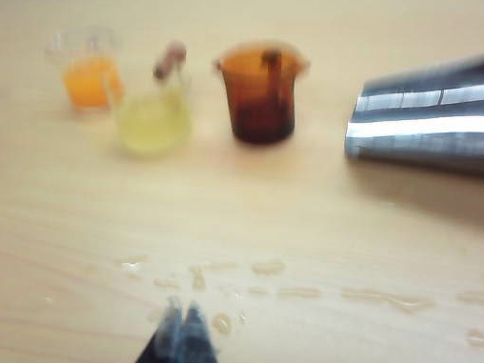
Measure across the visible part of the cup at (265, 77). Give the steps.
Actual size ≈ 7.9 cm
Edges: (255, 42), (282, 138)
Size in pixels = √((282 − 255)² + (138 − 42)²) = 100 px
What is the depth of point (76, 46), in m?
0.529
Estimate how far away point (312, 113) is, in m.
0.353
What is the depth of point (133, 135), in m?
0.335
